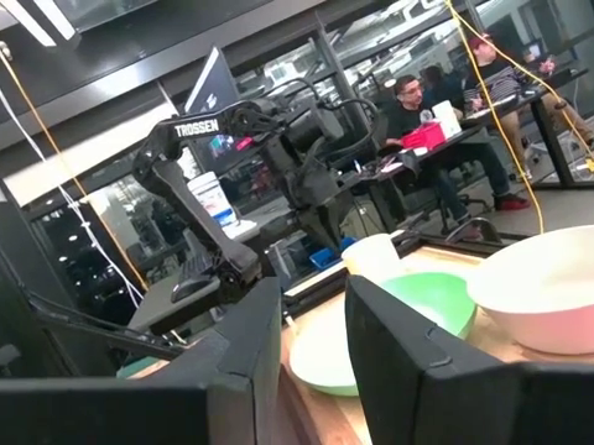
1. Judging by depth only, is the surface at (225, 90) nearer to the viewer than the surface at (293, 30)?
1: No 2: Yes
2
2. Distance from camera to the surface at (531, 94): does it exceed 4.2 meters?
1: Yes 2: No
2
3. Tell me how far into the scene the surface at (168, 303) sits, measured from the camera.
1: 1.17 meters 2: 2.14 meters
1
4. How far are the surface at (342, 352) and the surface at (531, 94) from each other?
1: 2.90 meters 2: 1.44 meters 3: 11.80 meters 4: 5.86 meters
1
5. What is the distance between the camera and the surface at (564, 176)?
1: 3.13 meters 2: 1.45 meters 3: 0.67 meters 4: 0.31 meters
1
